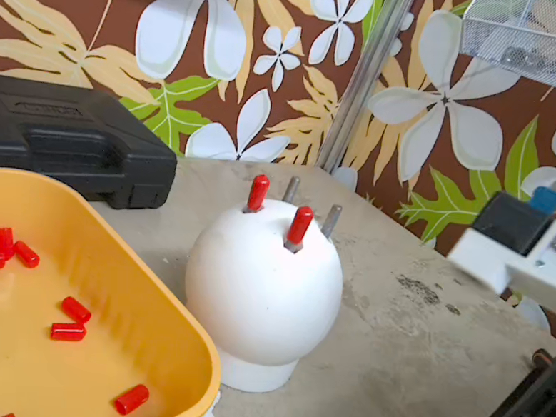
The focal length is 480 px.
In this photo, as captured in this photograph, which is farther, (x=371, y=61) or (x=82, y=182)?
(x=371, y=61)

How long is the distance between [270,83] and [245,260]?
1.816ft

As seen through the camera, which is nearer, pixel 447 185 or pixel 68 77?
pixel 68 77

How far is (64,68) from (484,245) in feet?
1.693

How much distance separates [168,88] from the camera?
2.268 ft

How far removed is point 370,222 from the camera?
2.567 ft

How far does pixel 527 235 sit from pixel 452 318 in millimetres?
368

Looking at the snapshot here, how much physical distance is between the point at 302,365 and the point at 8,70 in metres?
0.451

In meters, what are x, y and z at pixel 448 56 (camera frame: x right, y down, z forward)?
(0.272, -0.230, 0.861)

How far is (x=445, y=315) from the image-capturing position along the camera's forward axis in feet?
1.966

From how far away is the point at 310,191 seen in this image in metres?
0.803

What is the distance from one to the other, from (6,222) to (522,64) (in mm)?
636

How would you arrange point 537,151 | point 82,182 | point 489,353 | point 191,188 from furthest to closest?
point 537,151 → point 191,188 → point 489,353 → point 82,182

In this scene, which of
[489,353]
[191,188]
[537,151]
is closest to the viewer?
[489,353]

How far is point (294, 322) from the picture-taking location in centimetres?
31.8

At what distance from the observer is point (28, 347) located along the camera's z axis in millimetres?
291

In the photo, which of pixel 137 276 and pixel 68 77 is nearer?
pixel 137 276

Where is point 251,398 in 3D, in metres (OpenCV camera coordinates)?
(-0.021, 0.131, 0.343)

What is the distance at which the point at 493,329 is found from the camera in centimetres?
62.1

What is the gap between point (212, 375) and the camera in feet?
0.826

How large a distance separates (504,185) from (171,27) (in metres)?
0.544

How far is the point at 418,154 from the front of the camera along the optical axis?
2.938ft

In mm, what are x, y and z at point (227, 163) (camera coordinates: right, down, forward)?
(-84, -64, 759)
